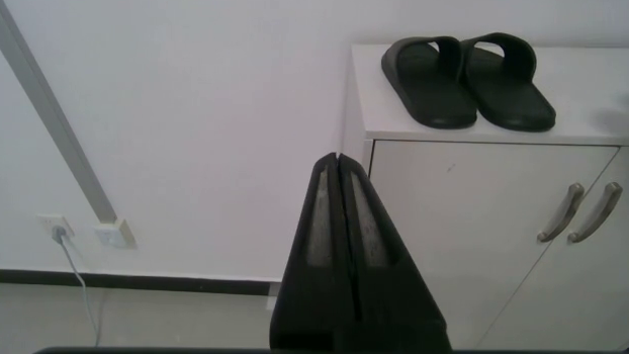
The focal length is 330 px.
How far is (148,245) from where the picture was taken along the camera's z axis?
0.71 m

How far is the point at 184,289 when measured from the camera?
2.613ft

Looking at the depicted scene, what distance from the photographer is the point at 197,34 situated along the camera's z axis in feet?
1.47

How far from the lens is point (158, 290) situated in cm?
80.4

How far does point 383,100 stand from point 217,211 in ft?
1.48

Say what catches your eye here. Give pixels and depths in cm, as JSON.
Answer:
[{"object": "handles", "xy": [567, 214], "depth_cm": 30.7}, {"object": "cabinet", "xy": [463, 215], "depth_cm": 32.2}, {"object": "black slippers", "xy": [468, 79], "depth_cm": 31.5}]

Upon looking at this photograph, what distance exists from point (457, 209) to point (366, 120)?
131mm

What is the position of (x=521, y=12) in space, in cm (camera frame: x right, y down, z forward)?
(27.5, -21.9, 43.4)

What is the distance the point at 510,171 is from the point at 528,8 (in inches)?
11.19

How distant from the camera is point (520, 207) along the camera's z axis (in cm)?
31.6

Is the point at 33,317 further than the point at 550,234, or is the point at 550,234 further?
the point at 33,317

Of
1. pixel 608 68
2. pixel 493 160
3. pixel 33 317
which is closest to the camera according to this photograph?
pixel 493 160

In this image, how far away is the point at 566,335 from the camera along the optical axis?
0.48 metres

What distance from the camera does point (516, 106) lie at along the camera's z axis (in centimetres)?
27.5

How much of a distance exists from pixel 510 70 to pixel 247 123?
0.37 metres

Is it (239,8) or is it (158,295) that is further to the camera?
(158,295)

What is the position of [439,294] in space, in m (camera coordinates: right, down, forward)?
(0.157, 0.149, 0.412)

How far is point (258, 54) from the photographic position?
0.46 metres
